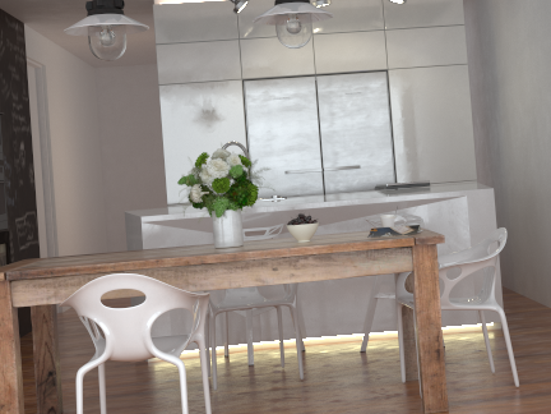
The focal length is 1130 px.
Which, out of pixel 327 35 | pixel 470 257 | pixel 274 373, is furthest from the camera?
pixel 327 35

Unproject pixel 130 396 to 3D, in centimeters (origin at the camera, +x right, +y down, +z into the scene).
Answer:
(-71, 94, 583)

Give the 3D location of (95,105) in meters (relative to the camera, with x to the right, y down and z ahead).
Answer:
(-2.05, -1.17, 13.20)

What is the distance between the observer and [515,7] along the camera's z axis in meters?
7.99

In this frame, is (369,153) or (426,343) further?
(369,153)

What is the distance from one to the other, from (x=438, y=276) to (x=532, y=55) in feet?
11.0

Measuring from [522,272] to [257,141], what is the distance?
7.46ft

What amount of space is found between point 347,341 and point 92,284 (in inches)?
115

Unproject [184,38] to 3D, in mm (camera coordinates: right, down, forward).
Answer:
(-694, -1286, 8738)

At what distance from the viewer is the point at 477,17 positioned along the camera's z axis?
951 cm

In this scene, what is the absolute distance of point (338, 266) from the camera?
15.5 ft

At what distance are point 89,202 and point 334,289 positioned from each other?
19.6 ft

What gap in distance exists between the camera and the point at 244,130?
28.7 feet

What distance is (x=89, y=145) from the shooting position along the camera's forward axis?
12659 mm

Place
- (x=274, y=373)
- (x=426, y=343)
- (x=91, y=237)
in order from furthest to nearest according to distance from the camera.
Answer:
1. (x=91, y=237)
2. (x=274, y=373)
3. (x=426, y=343)

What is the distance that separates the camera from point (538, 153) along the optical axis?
7.66 metres

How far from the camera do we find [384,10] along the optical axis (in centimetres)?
873

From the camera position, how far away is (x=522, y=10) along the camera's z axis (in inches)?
307

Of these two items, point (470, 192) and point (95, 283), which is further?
point (470, 192)

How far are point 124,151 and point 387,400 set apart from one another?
872 centimetres

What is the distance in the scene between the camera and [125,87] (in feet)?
43.8

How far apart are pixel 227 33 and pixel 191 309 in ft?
14.8

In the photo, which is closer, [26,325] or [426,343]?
[426,343]
